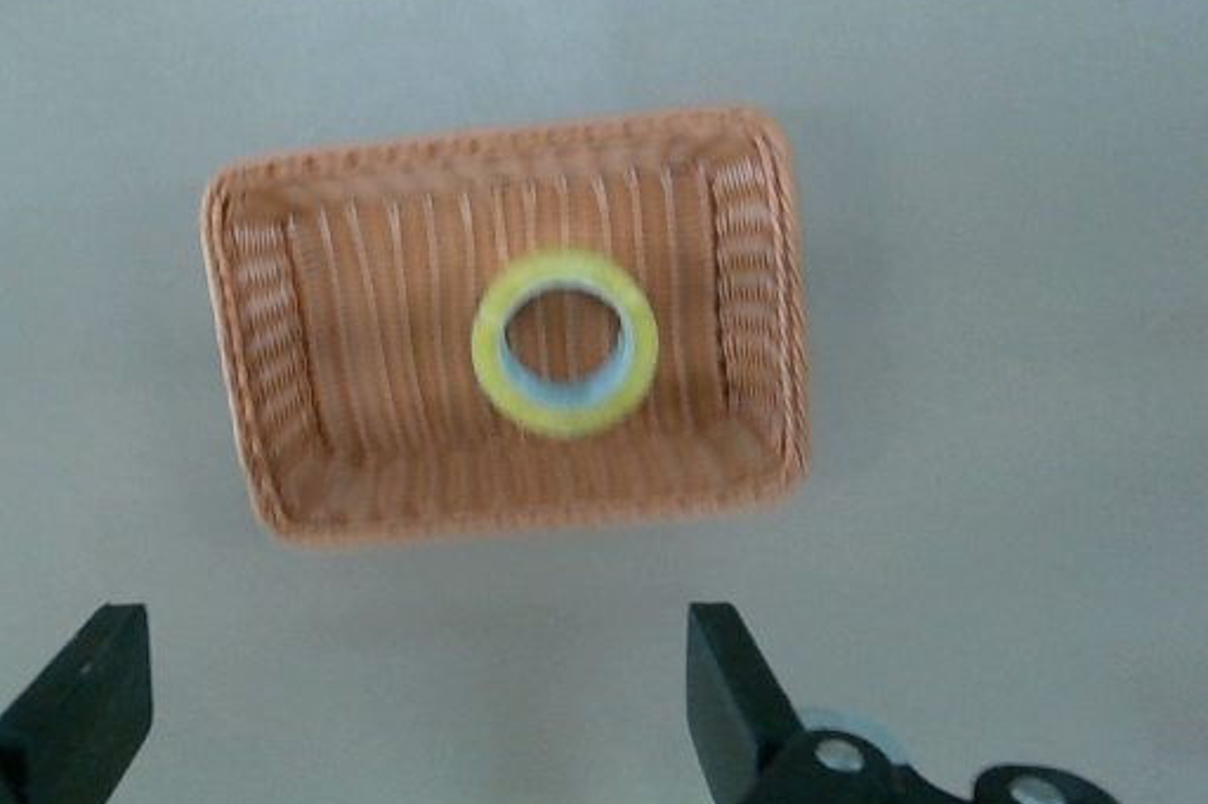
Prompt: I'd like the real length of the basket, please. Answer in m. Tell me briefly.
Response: Looks like 0.342 m.

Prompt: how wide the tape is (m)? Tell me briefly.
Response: Roughly 0.110 m.

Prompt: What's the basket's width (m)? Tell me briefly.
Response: Probably around 0.236 m.

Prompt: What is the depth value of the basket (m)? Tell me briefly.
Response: It's about 0.581 m away.

